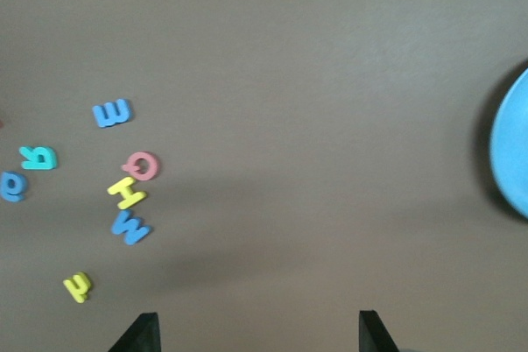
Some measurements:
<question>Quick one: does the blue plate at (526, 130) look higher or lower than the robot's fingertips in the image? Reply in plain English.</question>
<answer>In the image, the blue plate at (526, 130) appears higher than the robot's fingertips.</answer>
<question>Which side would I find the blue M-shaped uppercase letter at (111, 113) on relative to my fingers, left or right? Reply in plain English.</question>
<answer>The side of the gripper that the blue M-shaped uppercase letter at (111, 113) is on is the left.</answer>
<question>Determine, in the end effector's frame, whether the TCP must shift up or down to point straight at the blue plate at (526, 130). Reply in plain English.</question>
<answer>In gripper coordinates, the vertical direction toward the blue plate at (526, 130) is up.</answer>
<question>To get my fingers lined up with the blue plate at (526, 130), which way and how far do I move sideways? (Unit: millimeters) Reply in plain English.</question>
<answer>Compared with the fingertips, the blue plate at (526, 130) sits off to the side by 277 millimeters to the right.</answer>
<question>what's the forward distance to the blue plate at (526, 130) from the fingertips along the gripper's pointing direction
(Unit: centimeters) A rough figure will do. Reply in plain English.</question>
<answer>The approach-axis offset between the TCP and the blue plate at (526, 130) is 21 centimeters.</answer>
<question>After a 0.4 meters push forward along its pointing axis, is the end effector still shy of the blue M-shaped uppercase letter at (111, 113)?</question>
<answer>No</answer>
